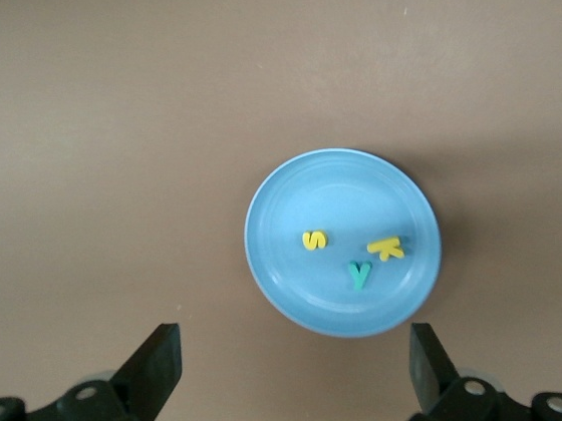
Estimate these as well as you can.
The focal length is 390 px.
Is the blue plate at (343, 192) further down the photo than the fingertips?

no

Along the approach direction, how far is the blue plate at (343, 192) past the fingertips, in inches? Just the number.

9.3

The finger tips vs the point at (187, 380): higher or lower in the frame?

higher

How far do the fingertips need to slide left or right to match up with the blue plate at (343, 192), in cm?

3.3 right

